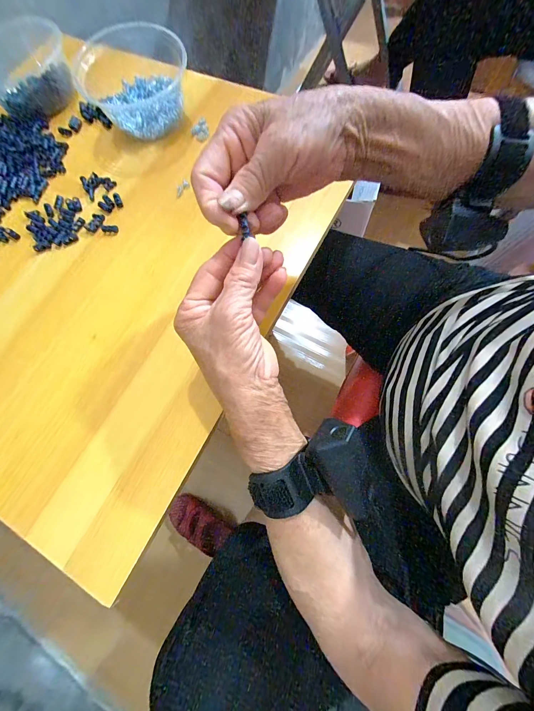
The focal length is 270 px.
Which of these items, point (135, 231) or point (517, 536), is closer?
point (517, 536)

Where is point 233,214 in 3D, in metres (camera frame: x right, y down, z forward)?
(-0.022, -0.095, 0.184)

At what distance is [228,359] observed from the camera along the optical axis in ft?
0.601

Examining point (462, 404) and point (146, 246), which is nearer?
point (462, 404)

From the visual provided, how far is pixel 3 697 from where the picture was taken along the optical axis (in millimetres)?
520

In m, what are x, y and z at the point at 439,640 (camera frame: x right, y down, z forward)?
(0.125, 0.205, 0.196)

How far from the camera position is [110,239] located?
13.19 inches

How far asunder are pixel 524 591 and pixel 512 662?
33mm

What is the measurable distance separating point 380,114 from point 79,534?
414 millimetres

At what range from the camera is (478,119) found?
0.199 m

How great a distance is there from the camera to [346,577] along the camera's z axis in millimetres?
202

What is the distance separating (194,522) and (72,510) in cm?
50.6

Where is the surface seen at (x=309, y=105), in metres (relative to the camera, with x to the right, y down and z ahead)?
(0.027, -0.158, 0.172)

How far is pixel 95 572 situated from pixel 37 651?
0.725 meters

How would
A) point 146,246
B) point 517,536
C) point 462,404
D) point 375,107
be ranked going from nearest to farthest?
point 517,536 → point 375,107 → point 462,404 → point 146,246

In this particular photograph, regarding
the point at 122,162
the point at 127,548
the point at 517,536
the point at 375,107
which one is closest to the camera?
the point at 517,536

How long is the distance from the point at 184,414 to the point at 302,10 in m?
1.394

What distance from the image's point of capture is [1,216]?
1.164 ft

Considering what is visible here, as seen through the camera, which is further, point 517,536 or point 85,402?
point 85,402

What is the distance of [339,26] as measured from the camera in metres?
0.779

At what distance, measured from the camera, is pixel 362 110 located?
18.6cm

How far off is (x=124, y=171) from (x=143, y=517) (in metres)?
0.420

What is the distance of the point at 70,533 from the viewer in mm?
244
